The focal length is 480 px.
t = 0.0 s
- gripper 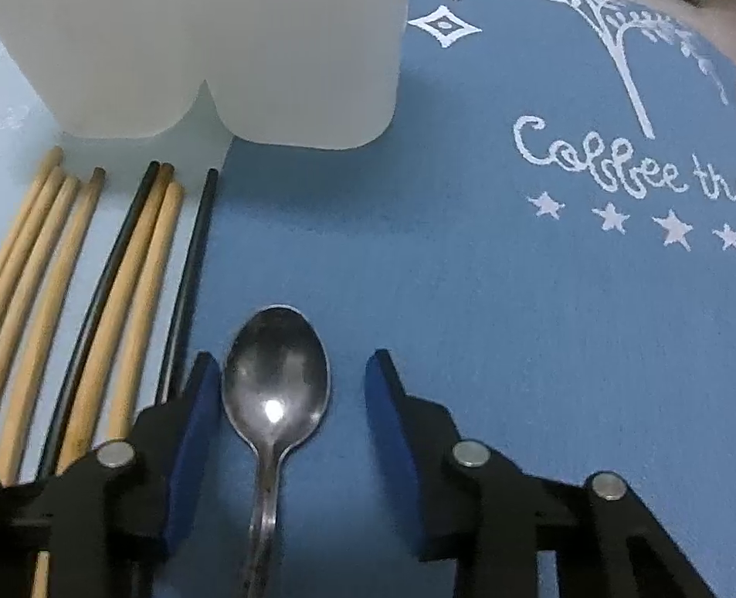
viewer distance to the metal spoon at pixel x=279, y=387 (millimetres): 116
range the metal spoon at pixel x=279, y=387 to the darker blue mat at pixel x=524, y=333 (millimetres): 71
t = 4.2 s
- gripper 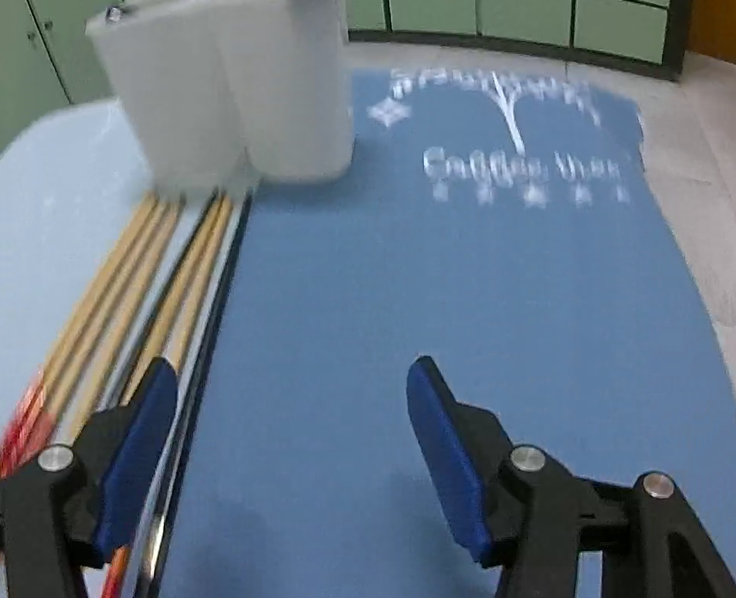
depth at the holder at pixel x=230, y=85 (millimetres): 239
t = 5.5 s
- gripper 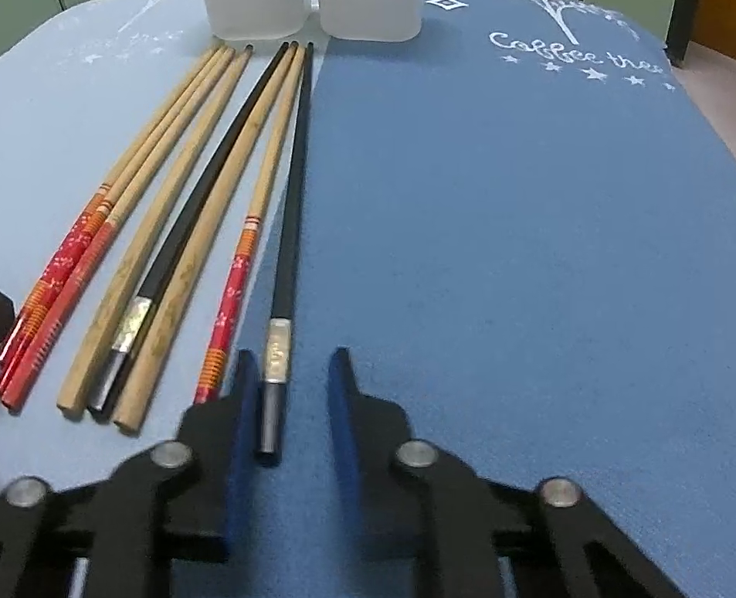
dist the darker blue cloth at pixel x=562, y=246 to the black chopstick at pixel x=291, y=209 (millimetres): 99
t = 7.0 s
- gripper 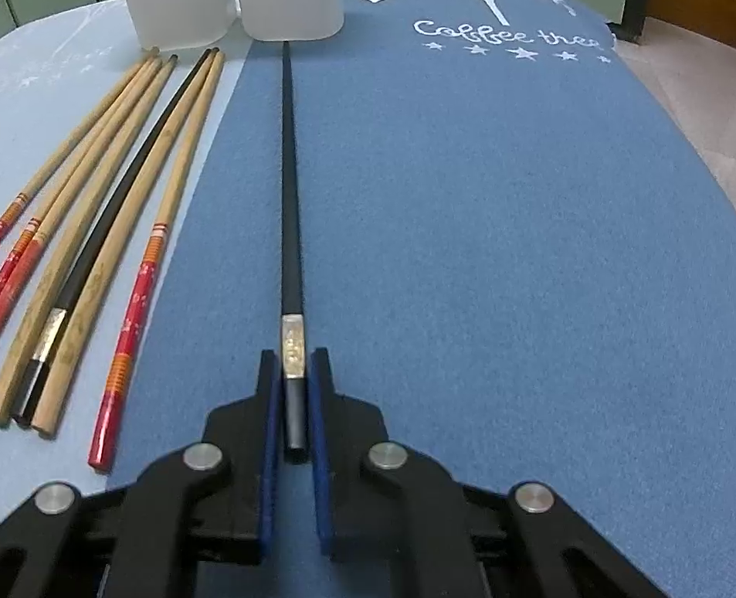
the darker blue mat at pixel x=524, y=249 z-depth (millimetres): 156
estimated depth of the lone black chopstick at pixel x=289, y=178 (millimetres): 172
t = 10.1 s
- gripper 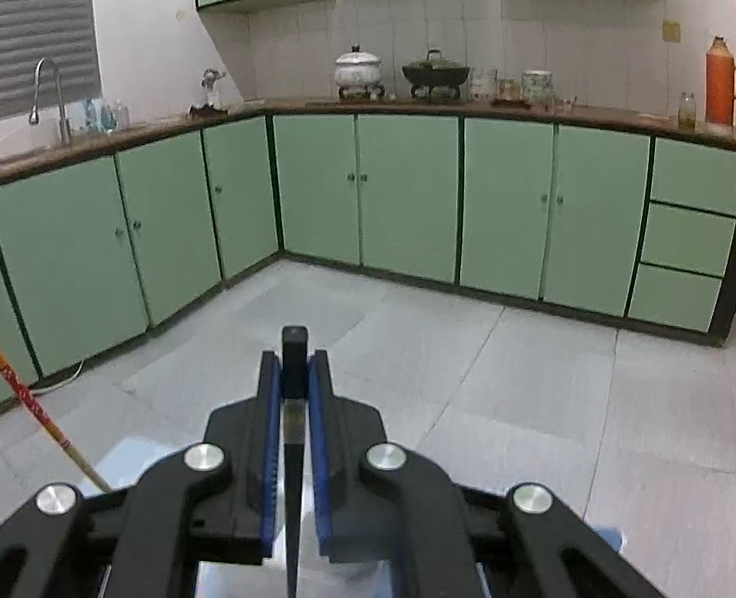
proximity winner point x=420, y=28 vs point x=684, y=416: point x=684, y=416
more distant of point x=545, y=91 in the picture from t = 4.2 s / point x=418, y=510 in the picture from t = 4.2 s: point x=545, y=91 in the picture from t = 4.2 s
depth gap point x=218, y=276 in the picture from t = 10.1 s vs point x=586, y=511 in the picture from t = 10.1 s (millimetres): 997
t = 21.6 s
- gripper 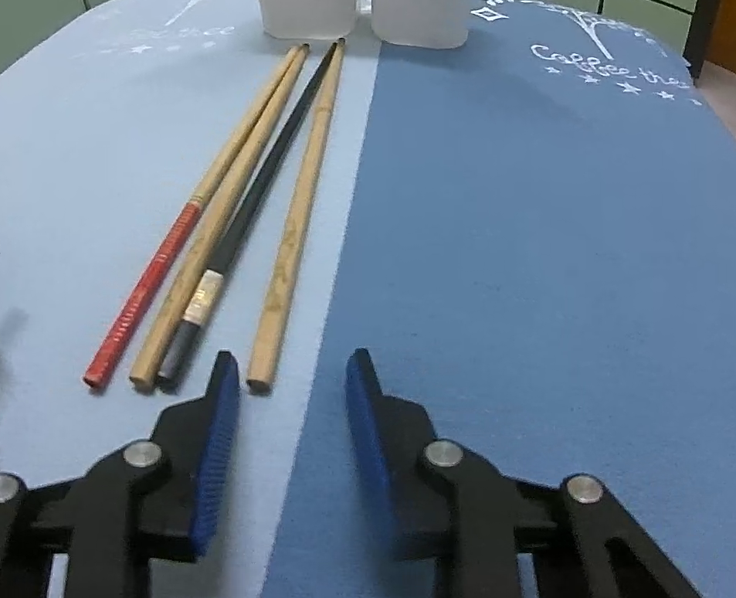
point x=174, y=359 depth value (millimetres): 125
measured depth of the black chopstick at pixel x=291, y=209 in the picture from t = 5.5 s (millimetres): 165
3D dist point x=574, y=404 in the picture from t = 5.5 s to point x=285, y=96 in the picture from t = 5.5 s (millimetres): 185
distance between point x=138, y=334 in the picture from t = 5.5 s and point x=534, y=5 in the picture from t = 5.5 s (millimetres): 372
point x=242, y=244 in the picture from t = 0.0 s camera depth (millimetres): 142
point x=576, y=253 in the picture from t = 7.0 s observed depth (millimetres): 156
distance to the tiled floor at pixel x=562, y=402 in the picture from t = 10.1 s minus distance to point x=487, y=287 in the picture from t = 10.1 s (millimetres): -555
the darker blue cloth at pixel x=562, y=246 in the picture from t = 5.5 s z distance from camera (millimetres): 160
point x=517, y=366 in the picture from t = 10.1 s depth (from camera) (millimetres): 1552
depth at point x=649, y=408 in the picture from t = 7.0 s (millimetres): 121
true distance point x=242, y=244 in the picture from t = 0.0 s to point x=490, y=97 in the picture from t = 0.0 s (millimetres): 112
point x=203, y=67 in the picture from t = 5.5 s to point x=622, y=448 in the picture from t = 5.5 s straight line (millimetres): 274
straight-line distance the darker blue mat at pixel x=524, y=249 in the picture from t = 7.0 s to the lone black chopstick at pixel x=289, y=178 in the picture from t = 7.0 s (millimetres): 90
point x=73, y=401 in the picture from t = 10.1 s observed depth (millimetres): 1346
